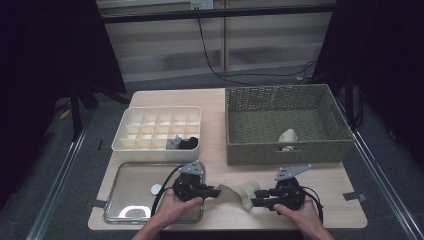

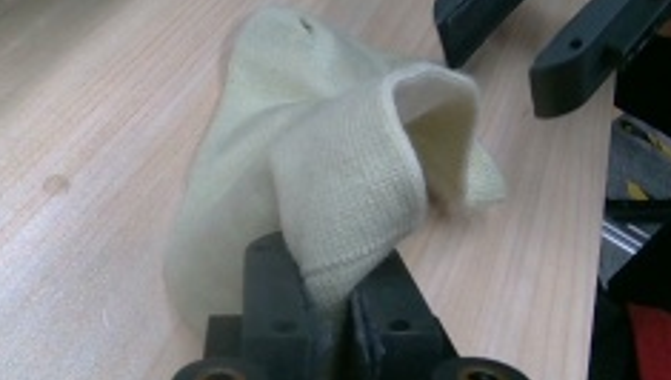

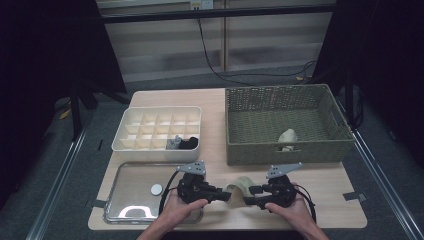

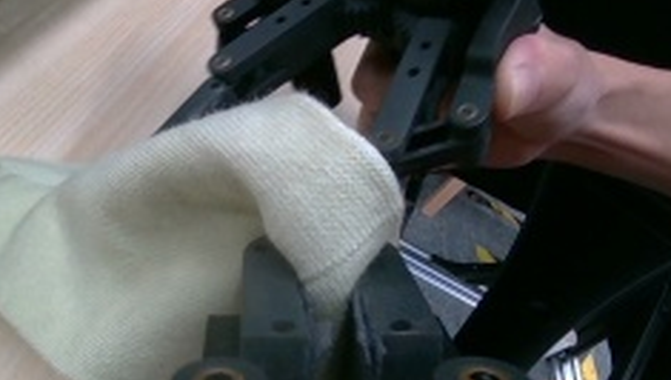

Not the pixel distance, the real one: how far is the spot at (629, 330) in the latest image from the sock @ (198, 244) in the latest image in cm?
142.0 centimetres
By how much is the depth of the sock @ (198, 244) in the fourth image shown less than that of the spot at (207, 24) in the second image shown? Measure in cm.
8.9 centimetres
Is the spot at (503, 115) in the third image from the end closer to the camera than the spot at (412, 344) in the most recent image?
nope
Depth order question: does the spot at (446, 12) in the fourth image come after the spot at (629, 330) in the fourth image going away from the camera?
nope
